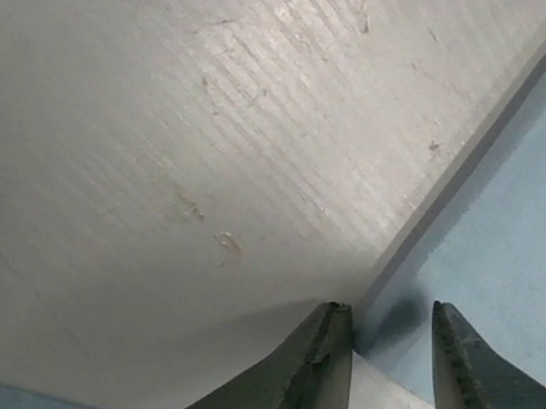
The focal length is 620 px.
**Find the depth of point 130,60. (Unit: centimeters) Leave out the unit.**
13.3

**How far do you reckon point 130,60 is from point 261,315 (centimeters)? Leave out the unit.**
6.2

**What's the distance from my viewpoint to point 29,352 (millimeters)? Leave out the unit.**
138

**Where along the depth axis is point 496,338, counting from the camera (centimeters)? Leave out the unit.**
16.4

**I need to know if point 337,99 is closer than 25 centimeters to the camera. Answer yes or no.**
Yes.

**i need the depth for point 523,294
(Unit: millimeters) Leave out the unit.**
164

